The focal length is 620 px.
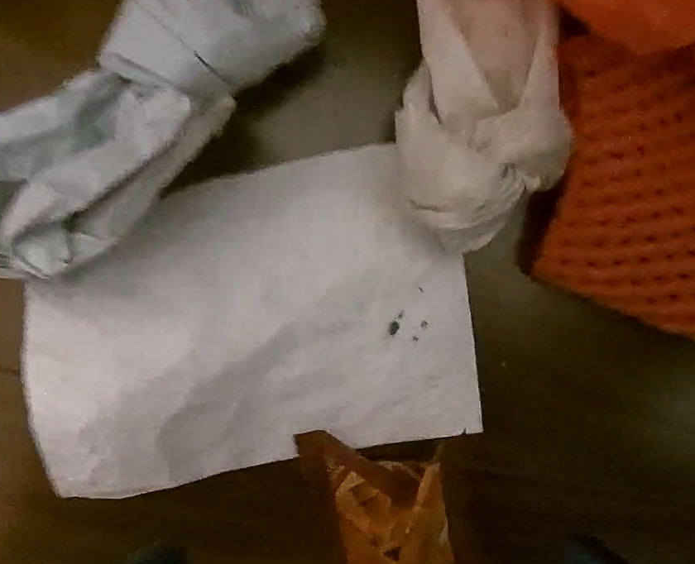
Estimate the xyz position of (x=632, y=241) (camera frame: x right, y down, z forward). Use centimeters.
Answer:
(7.5, -1.3, 15.4)

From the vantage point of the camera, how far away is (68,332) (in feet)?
0.546

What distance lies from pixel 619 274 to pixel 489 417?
0.055 m

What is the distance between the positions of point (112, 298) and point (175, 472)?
2.09 inches

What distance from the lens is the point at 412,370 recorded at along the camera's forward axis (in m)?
0.166

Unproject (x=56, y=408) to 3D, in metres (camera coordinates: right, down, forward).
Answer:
(-0.087, 0.034, 0.167)

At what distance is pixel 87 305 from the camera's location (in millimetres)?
166

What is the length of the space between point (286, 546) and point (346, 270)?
8.5 cm

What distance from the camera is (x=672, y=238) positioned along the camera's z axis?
153 millimetres

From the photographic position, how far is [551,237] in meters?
0.157

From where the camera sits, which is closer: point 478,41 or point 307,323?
point 478,41

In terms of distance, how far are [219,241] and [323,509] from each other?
82mm

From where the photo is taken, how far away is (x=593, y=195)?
0.497 ft

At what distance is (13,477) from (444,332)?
146 millimetres

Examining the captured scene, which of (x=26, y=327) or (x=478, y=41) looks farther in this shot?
(x=26, y=327)

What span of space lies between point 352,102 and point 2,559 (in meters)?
0.191

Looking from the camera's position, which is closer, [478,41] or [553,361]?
[478,41]

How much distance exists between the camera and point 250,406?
16.7cm

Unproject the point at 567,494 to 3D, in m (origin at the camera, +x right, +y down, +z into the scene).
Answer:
(0.068, 0.063, 0.173)

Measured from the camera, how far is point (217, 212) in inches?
6.43

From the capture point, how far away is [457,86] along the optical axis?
129 millimetres
